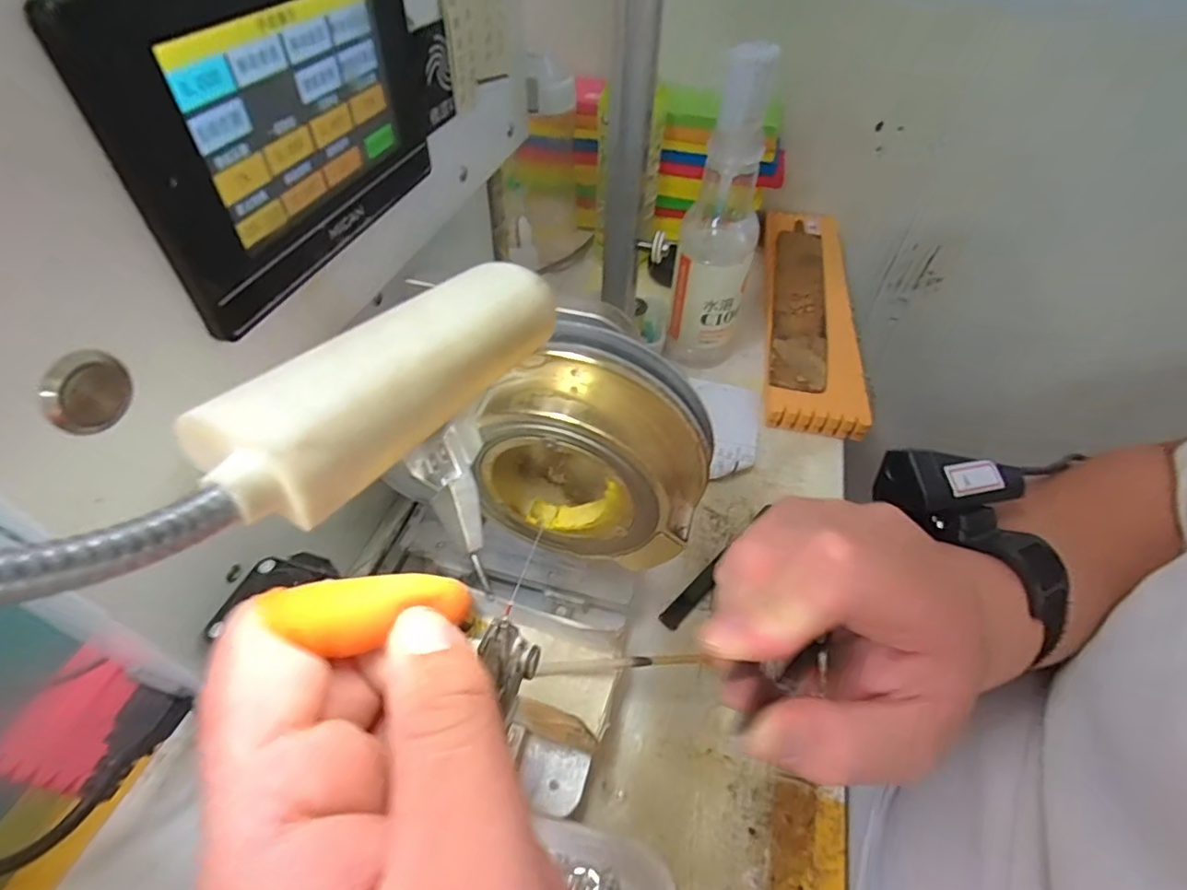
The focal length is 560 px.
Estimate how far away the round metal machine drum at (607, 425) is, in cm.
23.7
